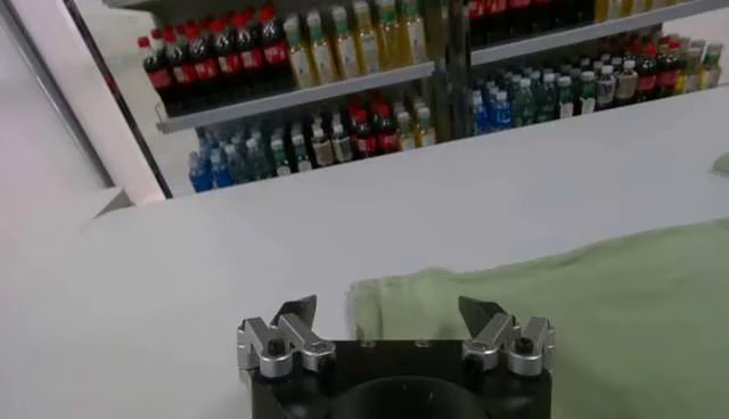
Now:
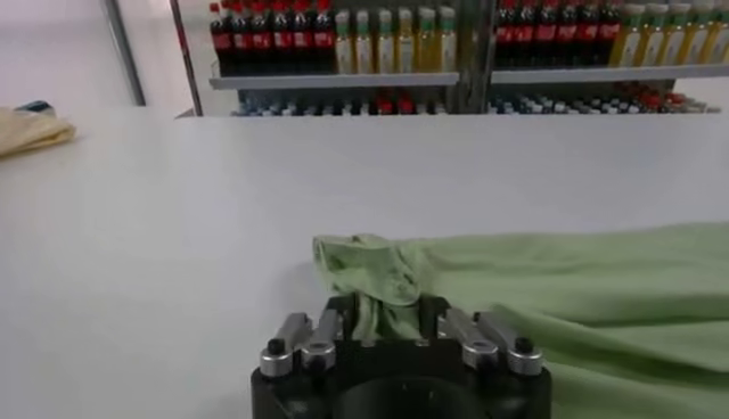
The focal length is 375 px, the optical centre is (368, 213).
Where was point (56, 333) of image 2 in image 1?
out of view
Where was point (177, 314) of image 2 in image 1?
out of view
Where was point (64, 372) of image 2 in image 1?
out of view
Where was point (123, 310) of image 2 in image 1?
out of view
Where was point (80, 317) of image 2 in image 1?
out of view
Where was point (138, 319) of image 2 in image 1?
out of view
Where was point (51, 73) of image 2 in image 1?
out of view
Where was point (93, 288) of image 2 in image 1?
out of view
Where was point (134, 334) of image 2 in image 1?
out of view
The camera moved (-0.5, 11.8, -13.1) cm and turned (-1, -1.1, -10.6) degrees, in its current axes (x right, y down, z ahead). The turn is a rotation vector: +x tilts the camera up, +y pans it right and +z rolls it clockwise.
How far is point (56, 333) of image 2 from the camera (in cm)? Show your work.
In image 1: out of view, so can't triangulate
Estimated depth ≈ 22.4 cm
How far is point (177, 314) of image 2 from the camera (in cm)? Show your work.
In image 1: out of view, so can't triangulate
Estimated depth ≈ 23.1 cm
